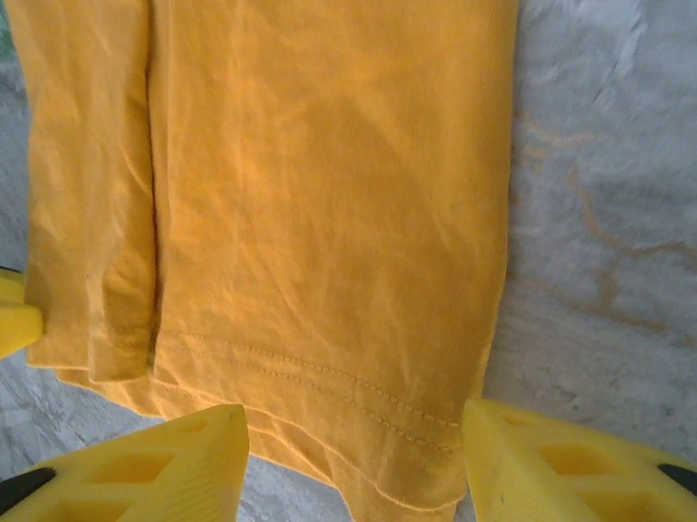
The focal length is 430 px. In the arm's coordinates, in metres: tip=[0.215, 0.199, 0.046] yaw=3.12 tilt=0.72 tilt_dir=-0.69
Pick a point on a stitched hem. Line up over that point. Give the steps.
Stitched hem: pixel (359, 404)
Spot straight below the gripper: (395, 397)
Error right in the picture ≈ -0.011 m
Error up in the picture ≈ -0.004 m
Picture right, in the arm's axes = (cos(yaw), sin(yaw)) = (cos(3.12), sin(3.12)) = (-1.000, 0.022)
Picture up, in the arm's axes = (-sin(yaw), cos(yaw)) = (-0.022, -1.000)
Move = error right × picture right + error up × picture up = -0.011 × (-1.000, 0.022) + (-0.004) × (-0.022, -1.000) = (0.011, 0.004) m
New position = tip + move = (0.215, 0.199) + (0.011, 0.004) = (0.226, 0.203) m
Distance to move = √(0.011² + 0.004²) = 0.012 m
Already lined up (within 0.02 m)? 0.012 < 0.02, so yes
